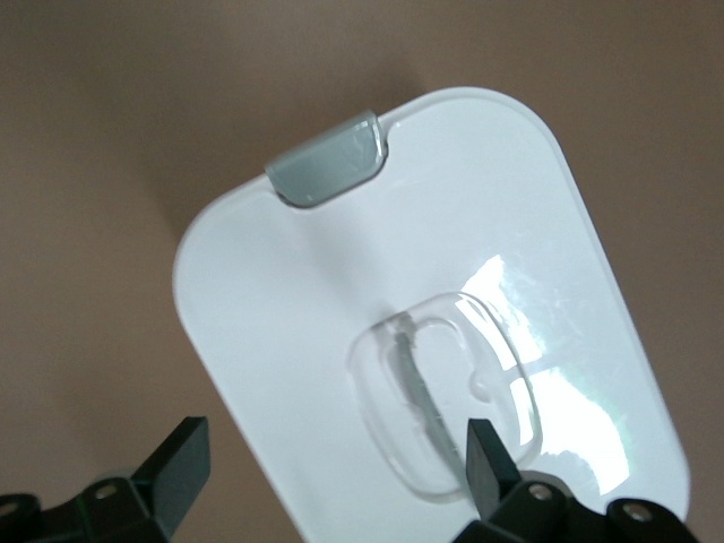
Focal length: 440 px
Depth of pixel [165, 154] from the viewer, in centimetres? 38.0
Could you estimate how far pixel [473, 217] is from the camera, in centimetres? 24.1
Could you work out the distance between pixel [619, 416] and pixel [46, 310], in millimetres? 471
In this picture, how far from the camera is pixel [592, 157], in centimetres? 38.5
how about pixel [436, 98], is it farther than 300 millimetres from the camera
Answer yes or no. No
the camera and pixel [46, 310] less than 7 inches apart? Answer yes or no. No
